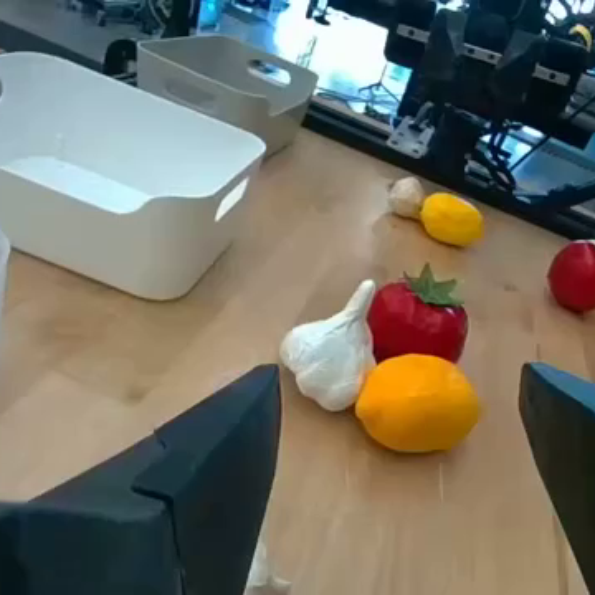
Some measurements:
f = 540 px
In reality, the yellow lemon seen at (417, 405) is 69 mm wide.
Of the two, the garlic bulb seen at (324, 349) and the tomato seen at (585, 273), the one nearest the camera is the garlic bulb.
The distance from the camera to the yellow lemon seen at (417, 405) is 284 mm.
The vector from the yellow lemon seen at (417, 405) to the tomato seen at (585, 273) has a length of 297 mm.
